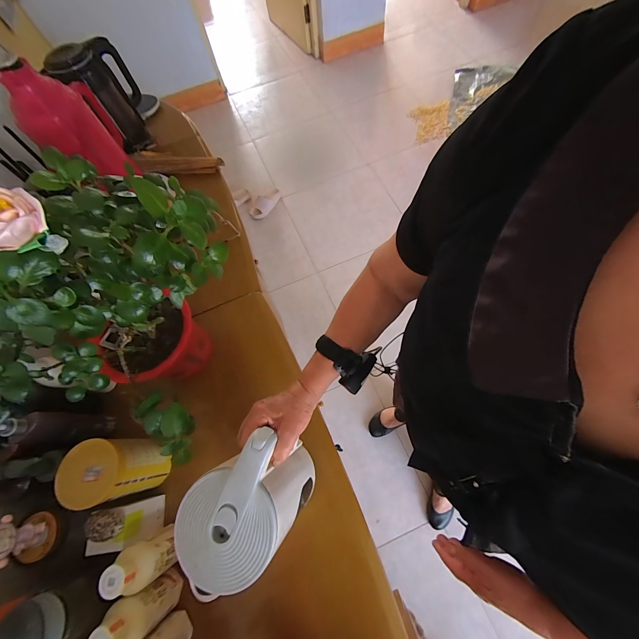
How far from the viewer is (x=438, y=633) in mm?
923

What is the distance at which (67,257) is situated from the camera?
12.91 inches

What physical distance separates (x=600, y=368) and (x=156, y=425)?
0.48 metres

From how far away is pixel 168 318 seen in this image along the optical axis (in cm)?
55.8

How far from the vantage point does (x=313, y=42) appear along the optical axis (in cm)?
213.3

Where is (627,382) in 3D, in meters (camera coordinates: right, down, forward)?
(0.142, 0.029, 0.131)

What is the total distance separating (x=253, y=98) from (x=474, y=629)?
305.8 cm

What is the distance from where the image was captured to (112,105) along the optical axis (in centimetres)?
90.5

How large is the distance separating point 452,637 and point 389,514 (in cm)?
37.4

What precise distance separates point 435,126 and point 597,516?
7.539ft

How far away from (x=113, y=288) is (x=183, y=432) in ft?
0.72

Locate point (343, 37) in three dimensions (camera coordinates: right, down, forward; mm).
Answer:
(176, -2067, 2074)

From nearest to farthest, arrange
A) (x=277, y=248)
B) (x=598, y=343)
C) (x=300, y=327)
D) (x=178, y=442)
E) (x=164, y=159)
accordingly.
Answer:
(x=598, y=343), (x=178, y=442), (x=164, y=159), (x=300, y=327), (x=277, y=248)

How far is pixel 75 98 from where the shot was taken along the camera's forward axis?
630mm

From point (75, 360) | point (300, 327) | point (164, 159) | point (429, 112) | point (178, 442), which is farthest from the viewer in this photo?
point (429, 112)

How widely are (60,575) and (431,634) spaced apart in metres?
1.10

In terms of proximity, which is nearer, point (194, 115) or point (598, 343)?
point (598, 343)

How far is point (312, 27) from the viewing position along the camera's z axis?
207.6 cm

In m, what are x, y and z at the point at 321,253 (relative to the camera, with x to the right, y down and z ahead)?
(0.013, -0.358, 1.539)

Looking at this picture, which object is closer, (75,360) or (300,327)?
(75,360)

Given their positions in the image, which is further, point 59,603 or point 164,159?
point 164,159

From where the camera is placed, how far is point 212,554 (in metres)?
0.33

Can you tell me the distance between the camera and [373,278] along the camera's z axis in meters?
0.38
